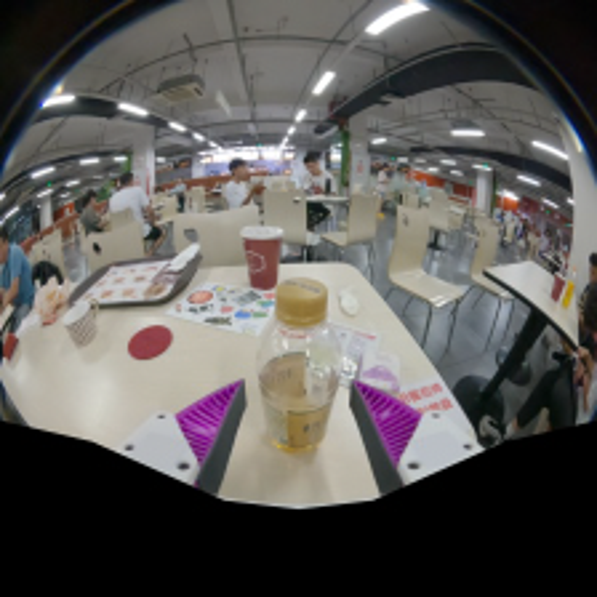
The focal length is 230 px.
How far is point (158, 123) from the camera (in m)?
3.745
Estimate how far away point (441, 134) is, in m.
4.572
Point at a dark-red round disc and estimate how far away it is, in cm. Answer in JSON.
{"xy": [150, 342], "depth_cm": 33.2}
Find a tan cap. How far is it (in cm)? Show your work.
Position in the image: (299, 302)
Opposite edges: (278, 302), (326, 302)
Apparent size = 326 − 278 = 48 px
Actual size ≈ 2.6 cm
Distance = focal length × actual size / apparent size = 230 × 2.6 / 48 = 12.5 cm
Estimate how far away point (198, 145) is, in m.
6.063
